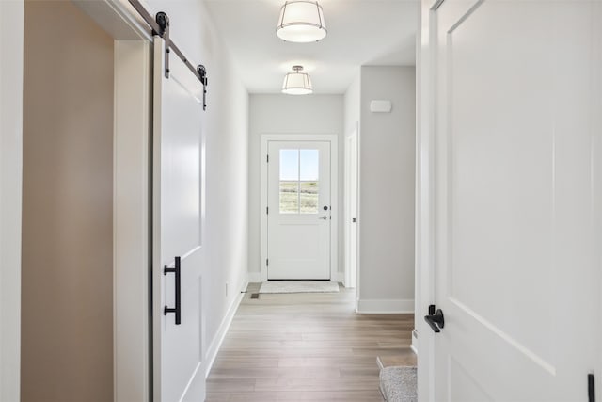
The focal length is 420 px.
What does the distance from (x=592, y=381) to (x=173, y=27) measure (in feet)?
7.17

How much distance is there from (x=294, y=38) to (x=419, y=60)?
3.41ft

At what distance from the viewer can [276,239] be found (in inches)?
238

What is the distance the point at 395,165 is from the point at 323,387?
258 cm

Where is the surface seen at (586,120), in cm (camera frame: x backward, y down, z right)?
(-76, -15, 52)

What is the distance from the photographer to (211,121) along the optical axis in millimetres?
3148

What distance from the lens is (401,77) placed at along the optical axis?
4.55 metres

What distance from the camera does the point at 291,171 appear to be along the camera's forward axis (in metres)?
6.07

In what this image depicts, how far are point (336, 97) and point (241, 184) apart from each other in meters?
1.95

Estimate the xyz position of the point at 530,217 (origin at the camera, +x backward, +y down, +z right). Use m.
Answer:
(-0.93, 0.04, 0.51)

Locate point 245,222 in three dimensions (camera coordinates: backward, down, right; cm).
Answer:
(-571, 30, -75)

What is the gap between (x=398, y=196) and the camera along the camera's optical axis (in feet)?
15.0

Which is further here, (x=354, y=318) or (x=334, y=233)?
(x=334, y=233)

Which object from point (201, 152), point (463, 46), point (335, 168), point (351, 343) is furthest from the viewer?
point (335, 168)

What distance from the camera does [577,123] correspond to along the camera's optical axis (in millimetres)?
785

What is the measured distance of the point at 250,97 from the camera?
19.5 ft

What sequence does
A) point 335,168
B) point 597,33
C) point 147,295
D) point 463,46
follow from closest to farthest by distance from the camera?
point 597,33 < point 463,46 < point 147,295 < point 335,168

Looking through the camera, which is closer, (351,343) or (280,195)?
(351,343)

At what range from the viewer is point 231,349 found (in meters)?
3.41

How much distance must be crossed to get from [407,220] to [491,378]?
11.7 feet

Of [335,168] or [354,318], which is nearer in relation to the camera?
[354,318]

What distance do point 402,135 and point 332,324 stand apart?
213 cm

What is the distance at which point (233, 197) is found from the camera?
4492 mm
